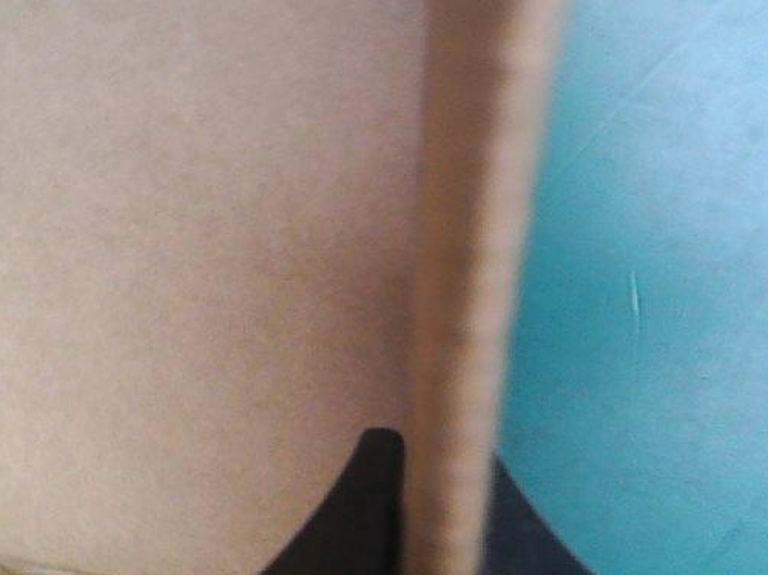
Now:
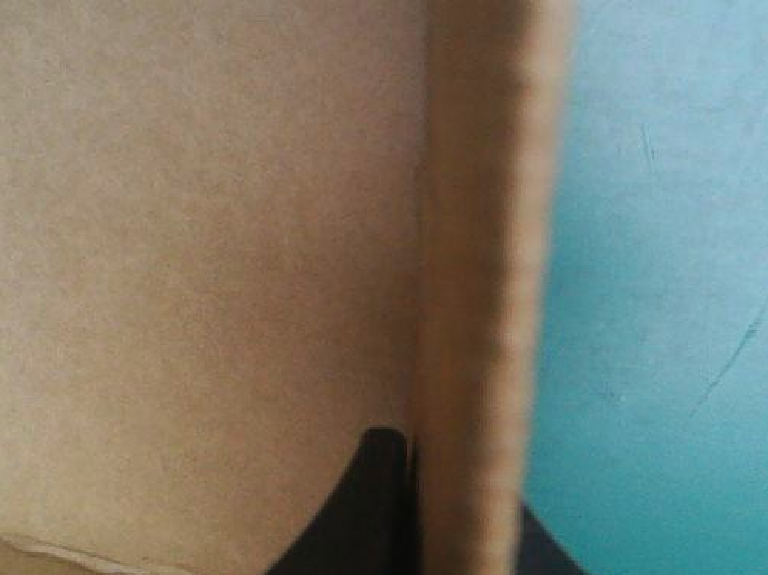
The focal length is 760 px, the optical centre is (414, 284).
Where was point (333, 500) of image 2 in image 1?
on the gripper
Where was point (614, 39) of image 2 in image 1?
[607, 159]
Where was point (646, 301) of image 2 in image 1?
[615, 466]
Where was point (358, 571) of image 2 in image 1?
on the gripper
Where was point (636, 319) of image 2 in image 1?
[600, 485]
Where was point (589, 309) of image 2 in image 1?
[547, 466]
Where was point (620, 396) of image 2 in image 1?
hidden
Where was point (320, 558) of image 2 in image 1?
on the gripper
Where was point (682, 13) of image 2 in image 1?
[695, 138]
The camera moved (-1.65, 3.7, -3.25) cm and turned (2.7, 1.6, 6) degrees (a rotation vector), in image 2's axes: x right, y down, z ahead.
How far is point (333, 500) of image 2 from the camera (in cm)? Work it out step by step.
Same point in image 1: it moves with the camera, so can't triangulate
Depth ≈ 9.5 cm
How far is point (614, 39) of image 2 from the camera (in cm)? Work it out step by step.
Same point in image 1: (607, 159)
Lens distortion: small
Corrected for the turn = (607, 159) rotated by (-2.7, -1.6, -6) degrees = (571, 178)
Disparity in y = 178 − 39 = 139 px
Pixels from centre = 178 − 284 = -106 px
Depth = (focal length × move down − pixels from centre × move ahead) / disparity = (760 × 3.7 − (-106) × (-3.25)) / 139 = (2812 − 344.5) / 139 = 2467.5 / 139 = 17.8 cm
